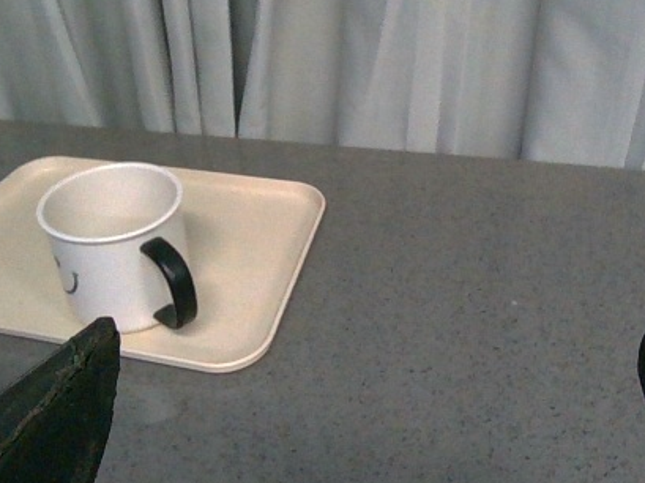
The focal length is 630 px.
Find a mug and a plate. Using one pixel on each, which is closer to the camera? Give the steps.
Mug: at (109, 243), depth ~ 38.0 cm
Plate: at (251, 240), depth ~ 52.3 cm
Compare the depths: 38.0 < 52.3
Closer to the camera: mug
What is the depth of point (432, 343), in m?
0.423
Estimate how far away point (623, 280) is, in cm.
47.6
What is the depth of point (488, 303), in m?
0.457
